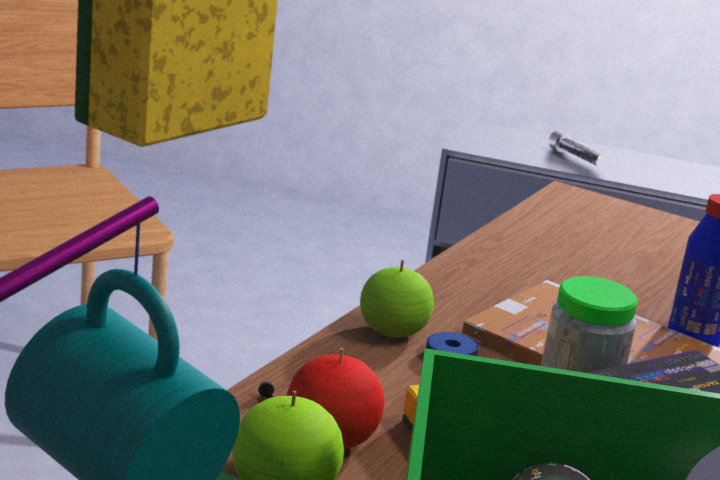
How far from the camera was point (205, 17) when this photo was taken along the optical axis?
0.402 meters

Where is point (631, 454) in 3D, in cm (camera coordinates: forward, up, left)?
(78.0, -13.5, -17.0)

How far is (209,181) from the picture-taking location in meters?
3.881

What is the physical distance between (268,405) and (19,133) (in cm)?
348.2

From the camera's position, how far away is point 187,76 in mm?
404

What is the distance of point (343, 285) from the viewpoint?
128.68 inches

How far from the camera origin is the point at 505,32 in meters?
3.562

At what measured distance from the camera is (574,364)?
3.027ft

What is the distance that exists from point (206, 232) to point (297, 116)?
53.8cm

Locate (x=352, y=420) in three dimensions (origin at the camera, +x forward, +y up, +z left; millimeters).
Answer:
(846, -123, 5)

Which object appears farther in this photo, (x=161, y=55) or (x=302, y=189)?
(x=302, y=189)

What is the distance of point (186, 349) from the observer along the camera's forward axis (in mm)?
2836

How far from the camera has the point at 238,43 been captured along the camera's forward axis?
16.47 inches

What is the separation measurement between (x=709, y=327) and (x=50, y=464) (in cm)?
157.8

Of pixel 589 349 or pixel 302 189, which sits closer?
pixel 589 349

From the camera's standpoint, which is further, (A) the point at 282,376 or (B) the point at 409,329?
(B) the point at 409,329

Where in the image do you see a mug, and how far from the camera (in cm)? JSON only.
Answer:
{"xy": [120, 394], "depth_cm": 56.0}

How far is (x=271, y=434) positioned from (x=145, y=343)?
8.15 inches
